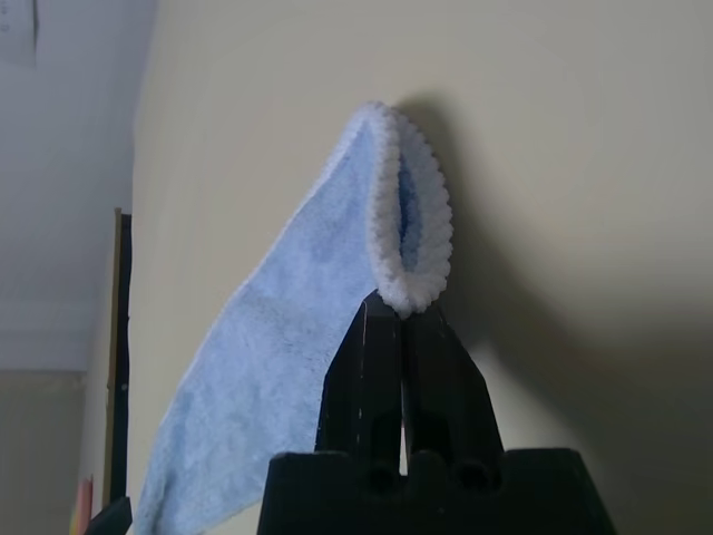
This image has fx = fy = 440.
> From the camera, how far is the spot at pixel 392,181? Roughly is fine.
Roughly 13cm
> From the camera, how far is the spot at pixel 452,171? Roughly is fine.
Roughly 15cm
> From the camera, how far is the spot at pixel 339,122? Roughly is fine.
Roughly 21cm
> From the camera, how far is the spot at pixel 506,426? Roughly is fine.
Roughly 12cm
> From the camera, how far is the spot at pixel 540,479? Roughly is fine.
Roughly 6cm
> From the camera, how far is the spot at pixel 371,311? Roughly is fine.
Roughly 11cm
